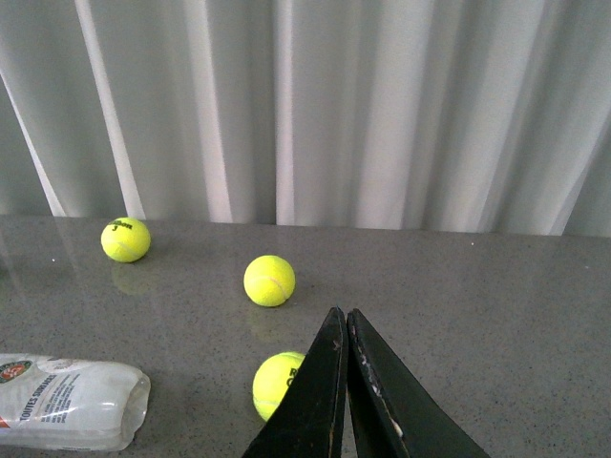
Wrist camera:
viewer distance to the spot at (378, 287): 55.1 cm.
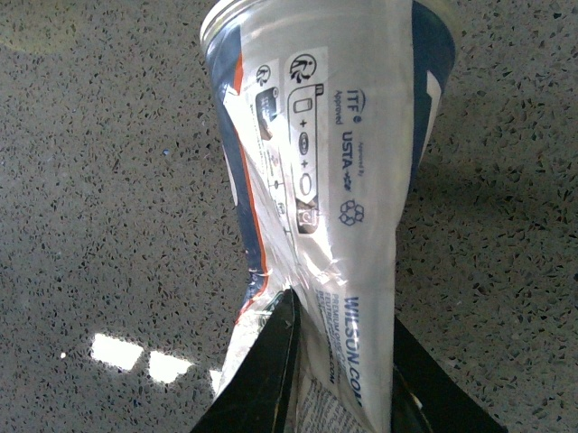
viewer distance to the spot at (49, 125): 20.1 cm.
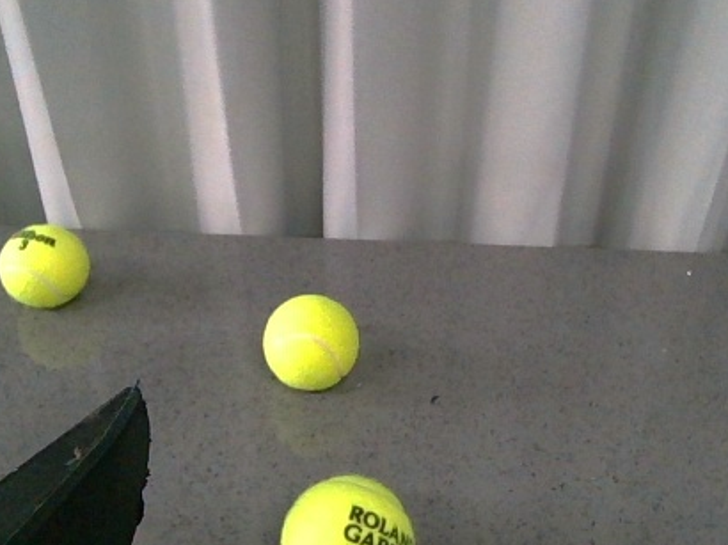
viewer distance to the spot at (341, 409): 49.5 cm.
